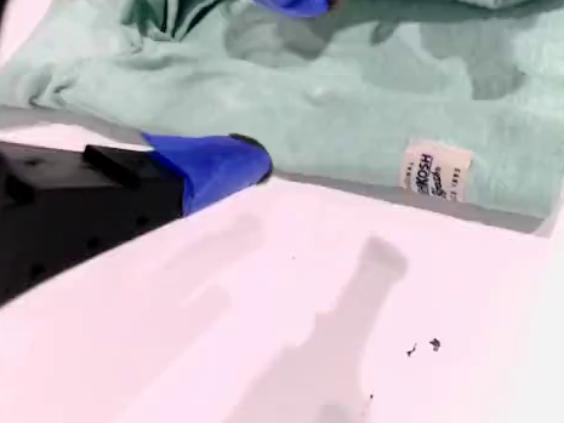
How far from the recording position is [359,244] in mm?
164

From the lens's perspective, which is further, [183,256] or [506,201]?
[183,256]

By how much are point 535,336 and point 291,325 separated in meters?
0.070

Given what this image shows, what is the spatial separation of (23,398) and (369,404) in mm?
137

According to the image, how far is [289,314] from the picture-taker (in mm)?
166

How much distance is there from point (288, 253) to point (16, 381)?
123mm

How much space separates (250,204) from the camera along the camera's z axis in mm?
194

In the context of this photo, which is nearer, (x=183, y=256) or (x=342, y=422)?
(x=342, y=422)

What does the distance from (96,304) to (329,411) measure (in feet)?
0.359

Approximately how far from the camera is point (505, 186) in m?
0.136

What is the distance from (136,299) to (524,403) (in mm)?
137

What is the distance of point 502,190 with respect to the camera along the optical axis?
13.6 centimetres

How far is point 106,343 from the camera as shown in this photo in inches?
7.93

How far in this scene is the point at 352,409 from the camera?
144 millimetres

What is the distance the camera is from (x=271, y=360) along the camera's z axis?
0.163m

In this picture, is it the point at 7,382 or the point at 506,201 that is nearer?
the point at 506,201

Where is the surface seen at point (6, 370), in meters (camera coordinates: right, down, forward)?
(-0.106, 0.067, 0.223)

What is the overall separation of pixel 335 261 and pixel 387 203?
0.026 metres

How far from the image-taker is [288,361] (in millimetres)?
160

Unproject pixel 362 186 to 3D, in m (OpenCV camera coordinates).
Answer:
(0.027, -0.009, 0.172)

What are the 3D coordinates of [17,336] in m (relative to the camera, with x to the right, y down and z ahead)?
(-0.106, 0.055, 0.229)
